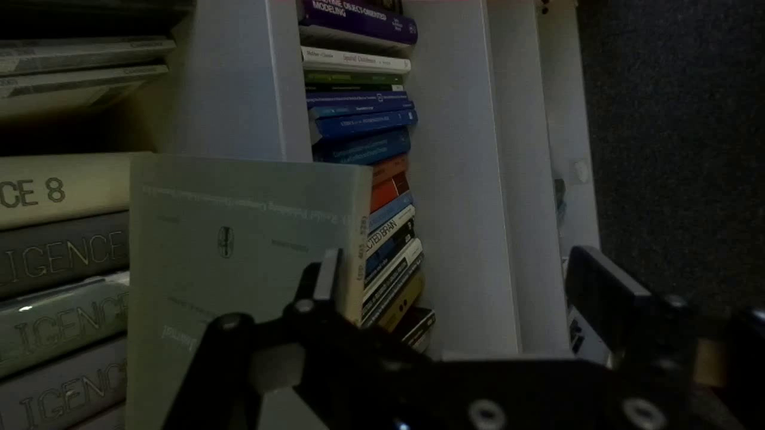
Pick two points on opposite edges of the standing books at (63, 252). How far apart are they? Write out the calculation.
Real span: about 3.7 cm
Edge pixels: (58, 222), (68, 281)
Span in pixels = sqrt((68 - 58)^2 + (281 - 222)^2) = 60 px
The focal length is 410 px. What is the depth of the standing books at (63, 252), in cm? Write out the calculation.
Distance from the camera = focal length * real span / span in pixels = 410 * 3.7 / 60 = 25.3 cm
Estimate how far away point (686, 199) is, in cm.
110.7
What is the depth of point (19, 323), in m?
0.232
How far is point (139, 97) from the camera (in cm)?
31.9
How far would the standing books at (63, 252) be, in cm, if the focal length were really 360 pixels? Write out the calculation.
Distance from the camera = focal length * real span / span in pixels = 360 * 3.7 / 60 = 22.2 cm
